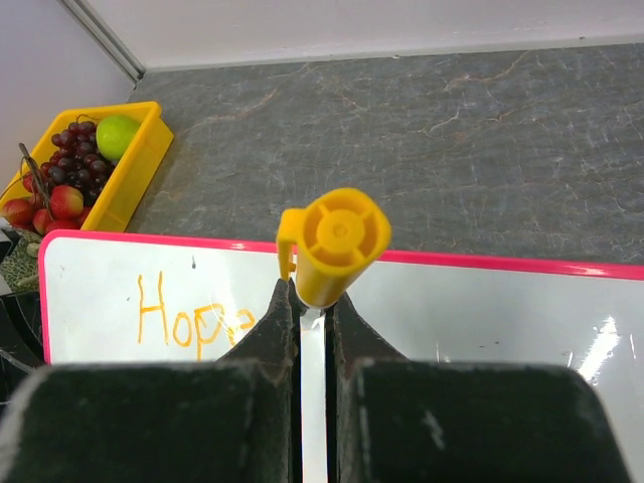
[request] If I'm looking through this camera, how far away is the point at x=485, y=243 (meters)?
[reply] 0.375
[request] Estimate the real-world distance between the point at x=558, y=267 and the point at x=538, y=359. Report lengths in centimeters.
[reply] 4.3
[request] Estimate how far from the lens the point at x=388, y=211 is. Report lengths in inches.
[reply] 16.9
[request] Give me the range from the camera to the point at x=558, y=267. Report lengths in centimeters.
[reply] 16.7
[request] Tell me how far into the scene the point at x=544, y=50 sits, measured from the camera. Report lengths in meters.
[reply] 0.457
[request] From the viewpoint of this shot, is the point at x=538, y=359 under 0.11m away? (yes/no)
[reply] No.
